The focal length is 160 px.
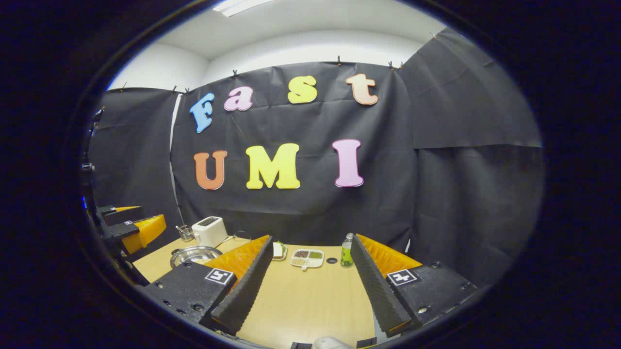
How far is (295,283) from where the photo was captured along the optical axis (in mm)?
514

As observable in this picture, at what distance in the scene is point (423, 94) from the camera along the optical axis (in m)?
0.641

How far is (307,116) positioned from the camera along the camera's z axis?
3.093 feet

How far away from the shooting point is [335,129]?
924 millimetres

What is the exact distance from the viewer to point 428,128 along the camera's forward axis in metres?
0.684

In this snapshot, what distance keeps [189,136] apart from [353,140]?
130.7 cm

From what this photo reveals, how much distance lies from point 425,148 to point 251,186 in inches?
44.74

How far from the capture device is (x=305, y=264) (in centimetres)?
64.5

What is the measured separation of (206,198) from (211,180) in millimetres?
173

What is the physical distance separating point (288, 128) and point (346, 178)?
516mm

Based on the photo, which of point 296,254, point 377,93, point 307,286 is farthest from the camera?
point 377,93

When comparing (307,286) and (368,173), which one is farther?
(368,173)

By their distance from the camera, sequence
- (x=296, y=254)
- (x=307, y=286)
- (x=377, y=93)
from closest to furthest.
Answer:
(x=307, y=286) < (x=296, y=254) < (x=377, y=93)

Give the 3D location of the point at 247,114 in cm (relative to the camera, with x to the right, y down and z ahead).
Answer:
(-45.9, -51.2, 96.0)

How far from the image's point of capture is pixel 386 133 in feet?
2.862

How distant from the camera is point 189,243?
69.2 cm

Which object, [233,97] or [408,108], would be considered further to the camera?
[233,97]

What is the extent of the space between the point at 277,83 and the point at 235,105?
362 millimetres

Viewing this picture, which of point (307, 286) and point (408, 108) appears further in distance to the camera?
point (408, 108)

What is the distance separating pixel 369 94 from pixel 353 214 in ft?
3.008

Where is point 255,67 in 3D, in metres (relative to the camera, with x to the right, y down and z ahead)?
(-0.477, -1.060, 0.938)

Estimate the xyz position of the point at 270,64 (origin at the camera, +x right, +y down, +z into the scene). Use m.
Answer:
(-0.342, -1.062, 0.930)

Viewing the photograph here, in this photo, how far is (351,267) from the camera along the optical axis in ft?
1.976
